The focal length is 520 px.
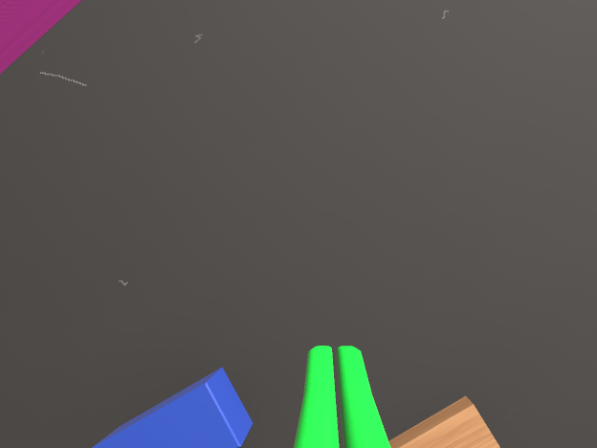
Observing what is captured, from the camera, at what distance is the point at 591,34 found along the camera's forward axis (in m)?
0.238

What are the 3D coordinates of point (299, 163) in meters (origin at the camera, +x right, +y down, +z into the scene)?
(0.001, -0.028, 0.244)

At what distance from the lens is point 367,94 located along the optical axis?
244 millimetres

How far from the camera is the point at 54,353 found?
9.72 inches

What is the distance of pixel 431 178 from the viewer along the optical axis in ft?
0.785

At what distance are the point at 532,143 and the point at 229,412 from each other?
17.8 cm

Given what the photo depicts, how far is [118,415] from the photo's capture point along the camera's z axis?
0.243 metres

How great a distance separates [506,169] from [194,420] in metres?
0.173

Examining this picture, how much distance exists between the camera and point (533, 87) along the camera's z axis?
23.9cm

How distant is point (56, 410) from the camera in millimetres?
245

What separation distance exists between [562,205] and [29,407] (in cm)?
26.3

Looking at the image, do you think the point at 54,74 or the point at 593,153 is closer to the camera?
the point at 593,153

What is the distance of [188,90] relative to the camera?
9.86 inches

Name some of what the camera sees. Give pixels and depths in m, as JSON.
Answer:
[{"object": "block", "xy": [449, 432], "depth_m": 0.219}]

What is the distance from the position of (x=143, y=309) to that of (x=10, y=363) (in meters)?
0.070

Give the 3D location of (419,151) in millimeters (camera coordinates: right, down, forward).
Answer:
(56, -33, 240)
